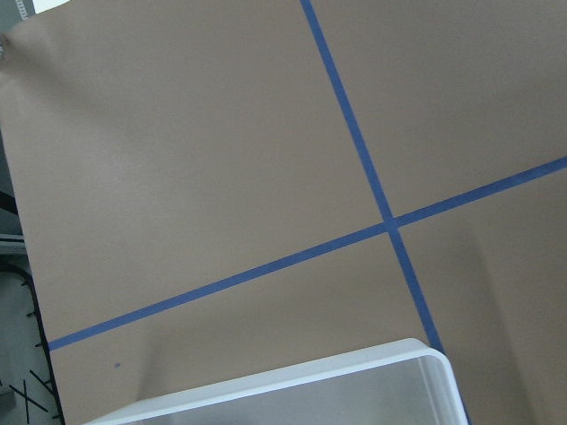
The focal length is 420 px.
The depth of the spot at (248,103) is 43.5 cm.
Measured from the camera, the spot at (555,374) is 35.7 cm away.
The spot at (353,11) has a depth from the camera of 42.5 cm.
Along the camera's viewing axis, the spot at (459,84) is 39.8 cm out.
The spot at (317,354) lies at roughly 39.6 cm from the camera.
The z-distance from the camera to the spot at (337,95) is 41.9 cm.
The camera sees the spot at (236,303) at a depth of 41.6 cm.
